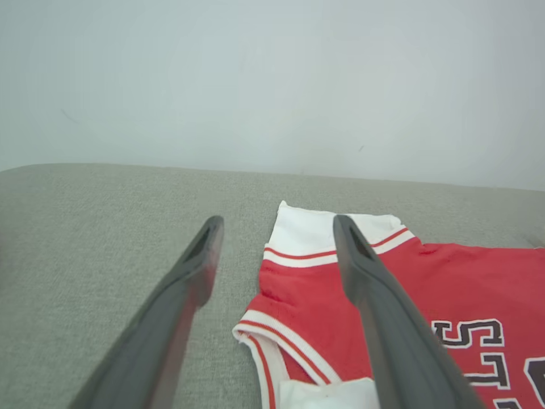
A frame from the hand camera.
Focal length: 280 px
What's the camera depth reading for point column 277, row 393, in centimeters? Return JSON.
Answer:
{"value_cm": 17.0}
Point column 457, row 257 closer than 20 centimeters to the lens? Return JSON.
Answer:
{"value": false}
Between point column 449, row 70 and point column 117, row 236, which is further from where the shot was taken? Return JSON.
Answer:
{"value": "point column 449, row 70"}
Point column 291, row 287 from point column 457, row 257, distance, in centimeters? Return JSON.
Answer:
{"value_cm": 17.7}
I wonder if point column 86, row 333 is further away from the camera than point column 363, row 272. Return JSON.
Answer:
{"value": true}
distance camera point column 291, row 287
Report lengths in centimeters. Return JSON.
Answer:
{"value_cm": 22.1}
